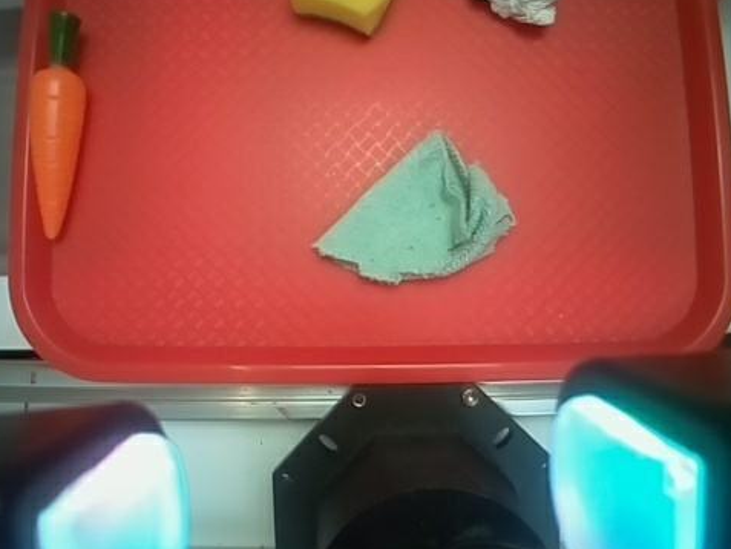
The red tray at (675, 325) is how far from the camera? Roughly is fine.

~29 centimeters.

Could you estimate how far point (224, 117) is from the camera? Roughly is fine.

~29 centimeters.

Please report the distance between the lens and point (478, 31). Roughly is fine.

~29 centimeters.

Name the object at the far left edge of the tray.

It is an orange toy carrot with a green top.

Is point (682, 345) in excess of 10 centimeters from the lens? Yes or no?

Yes.

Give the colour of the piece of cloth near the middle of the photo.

Pale green

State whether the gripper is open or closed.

The gripper is open, with its two fingers wide apart.

